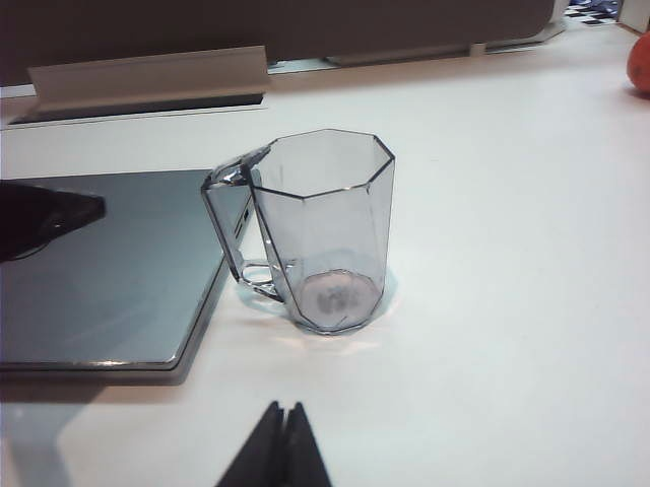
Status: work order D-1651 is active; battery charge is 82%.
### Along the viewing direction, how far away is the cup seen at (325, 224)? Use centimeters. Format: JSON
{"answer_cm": 22.9}

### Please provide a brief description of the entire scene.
A clear, faceted glass mug with a handle stands on a smooth, pale surface. To its left lies a flat, dark grey device resembling a closed laptop, and a rounded reddish object is partly visible at the right edge. A large dark panel extends across the top of the view, and dark gripper tips appear at the bottom.

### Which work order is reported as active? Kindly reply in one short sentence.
The active work order is D-1651.

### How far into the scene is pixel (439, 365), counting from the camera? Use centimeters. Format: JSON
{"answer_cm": 25.6}

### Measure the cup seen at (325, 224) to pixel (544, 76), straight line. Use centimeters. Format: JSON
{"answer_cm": 52.4}

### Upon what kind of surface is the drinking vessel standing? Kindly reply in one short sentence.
It is standing on a smooth white tabletop.

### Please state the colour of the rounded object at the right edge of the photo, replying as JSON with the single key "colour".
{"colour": "reddish-orange"}

